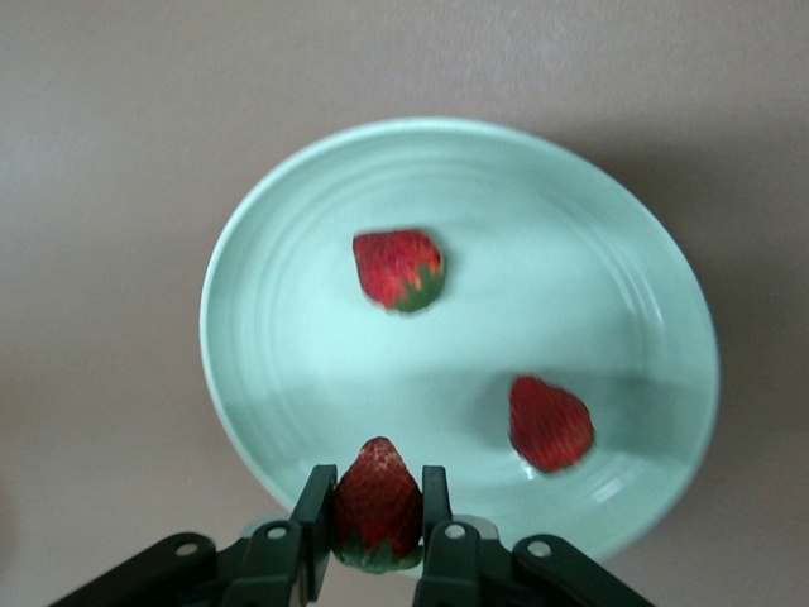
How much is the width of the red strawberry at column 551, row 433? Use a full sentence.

In reality, the red strawberry at column 551, row 433 is 3.0 cm wide.

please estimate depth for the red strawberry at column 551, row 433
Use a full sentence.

The red strawberry at column 551, row 433 is at a depth of 18.3 cm.

